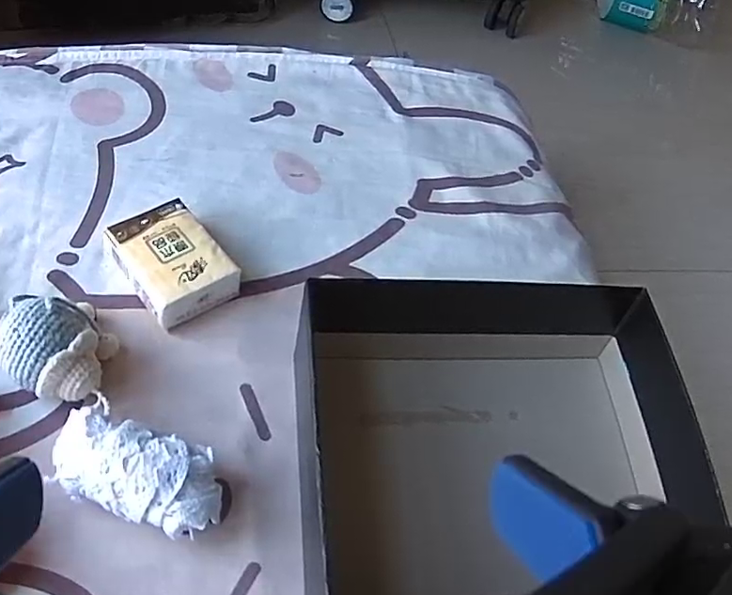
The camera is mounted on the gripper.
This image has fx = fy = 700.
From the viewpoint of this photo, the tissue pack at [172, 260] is 40.0 cm away.
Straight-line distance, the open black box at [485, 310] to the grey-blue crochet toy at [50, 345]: 23.4 cm.
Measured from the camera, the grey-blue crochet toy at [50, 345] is 32.9 cm away.
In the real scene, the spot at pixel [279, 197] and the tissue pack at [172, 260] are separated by 11.2 cm, point to point.
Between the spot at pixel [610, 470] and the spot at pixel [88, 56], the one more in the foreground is the spot at pixel [610, 470].
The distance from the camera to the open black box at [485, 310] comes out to 38.6 cm.
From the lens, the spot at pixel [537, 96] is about 94.8 cm away.
